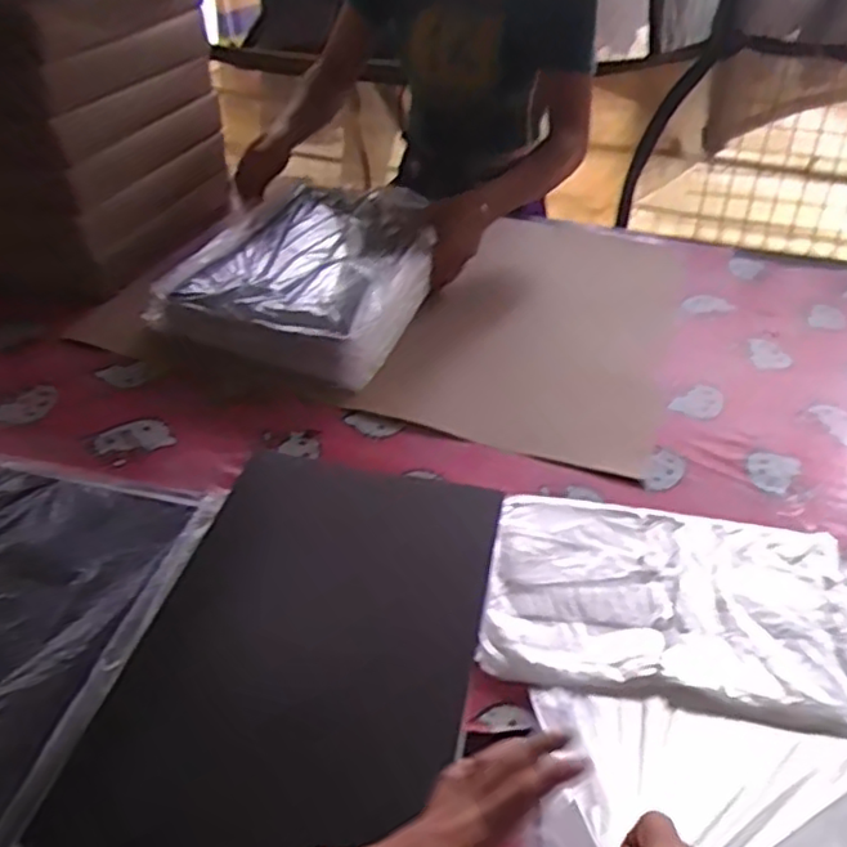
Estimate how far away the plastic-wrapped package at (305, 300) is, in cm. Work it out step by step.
Edge pixels: (150, 291), (429, 289)
Real span ≈ 38.7 cm
Span in pixels = sqrt((429 - 150)^2 + (291 - 289)^2) = 279 px
Focal length ≈ 760 px
Distance = focal length * real span / span in pixels = 760 * 38.7 / 279 = 105.4 cm
